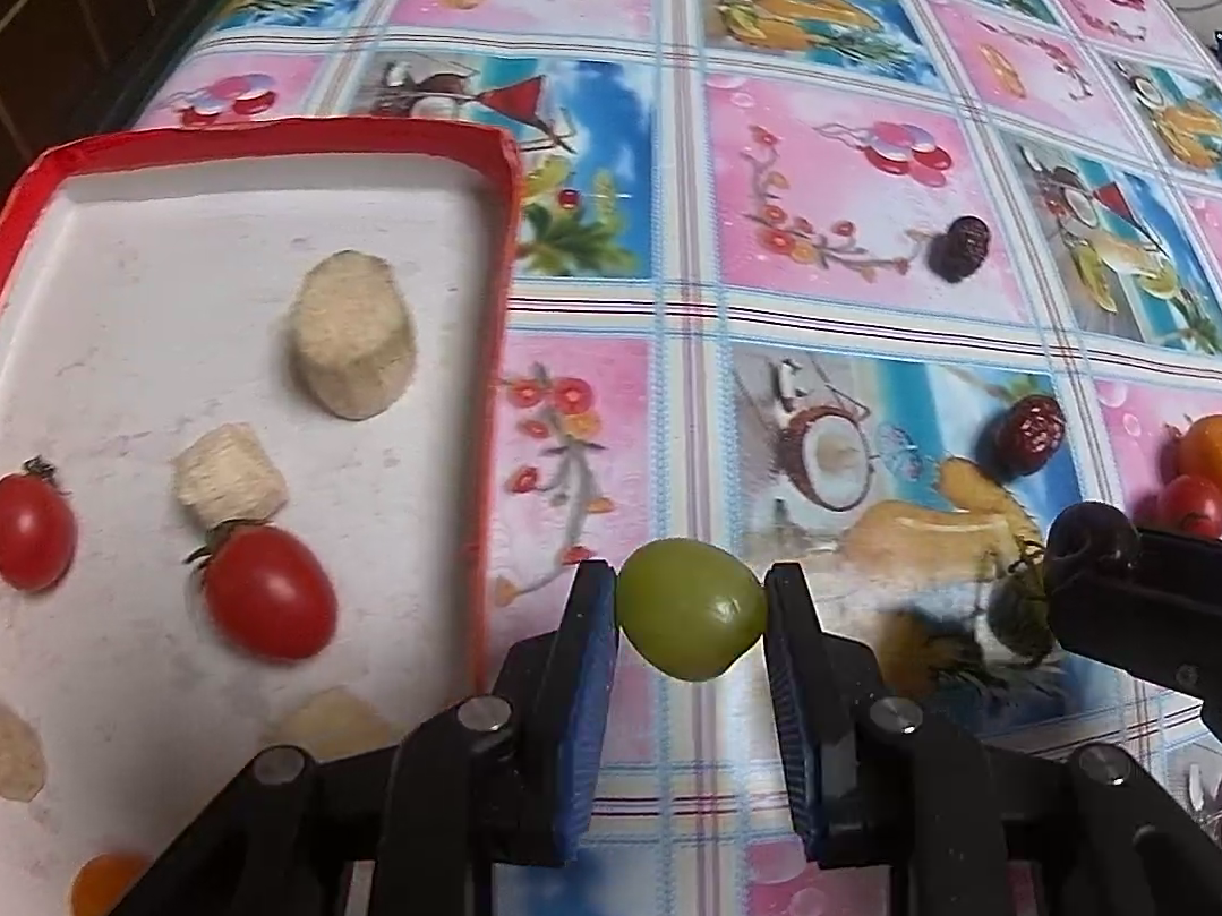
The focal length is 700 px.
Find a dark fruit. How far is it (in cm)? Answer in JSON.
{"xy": [1027, 435], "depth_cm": 19.9}
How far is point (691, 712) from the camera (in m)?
0.16
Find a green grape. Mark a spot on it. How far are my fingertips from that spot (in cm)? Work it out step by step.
Where the fingertips would meet: pixel (689, 583), depth ≈ 13.1 cm
Green grape: pixel (688, 604), depth ≈ 11.1 cm
Forward = object depth − fingertip depth = 11.1 − 13.1 = -2.0 cm
Right of the fingertips ≈ 0.0 cm
Down from the fingertips ≈ -0.2 cm
Distance = √(forward² + right² + down²) = √((-2.0)² + 0.0² + (-0.2)²) = 2.0 cm
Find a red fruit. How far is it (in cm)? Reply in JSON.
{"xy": [1191, 506], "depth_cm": 19.0}
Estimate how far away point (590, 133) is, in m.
0.25
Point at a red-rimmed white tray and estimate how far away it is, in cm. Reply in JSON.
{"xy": [121, 313], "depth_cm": 17.5}
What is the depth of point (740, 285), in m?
0.23
